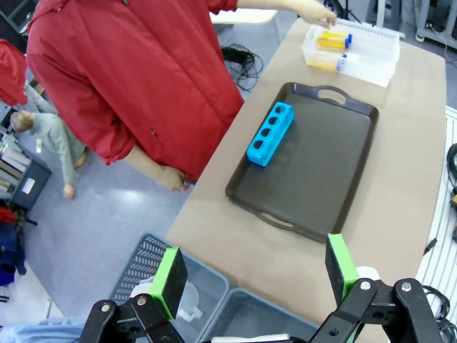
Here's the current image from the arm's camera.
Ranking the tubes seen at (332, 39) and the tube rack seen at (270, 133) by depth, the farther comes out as the tubes.
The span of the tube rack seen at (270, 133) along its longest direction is 177 millimetres.
